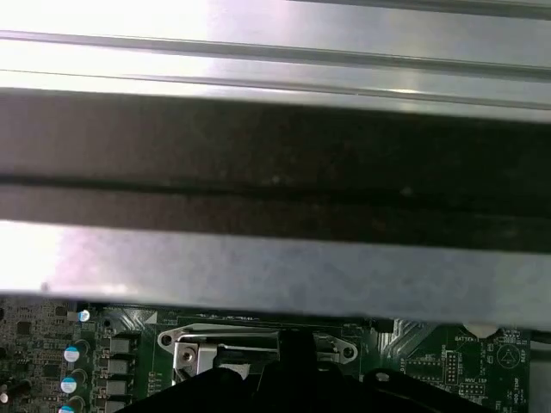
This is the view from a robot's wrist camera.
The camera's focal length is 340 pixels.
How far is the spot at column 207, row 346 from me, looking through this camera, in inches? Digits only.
6.7

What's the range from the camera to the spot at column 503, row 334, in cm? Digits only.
17.7

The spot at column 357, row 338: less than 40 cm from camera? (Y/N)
Y.

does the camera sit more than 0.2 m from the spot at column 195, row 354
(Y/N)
N.

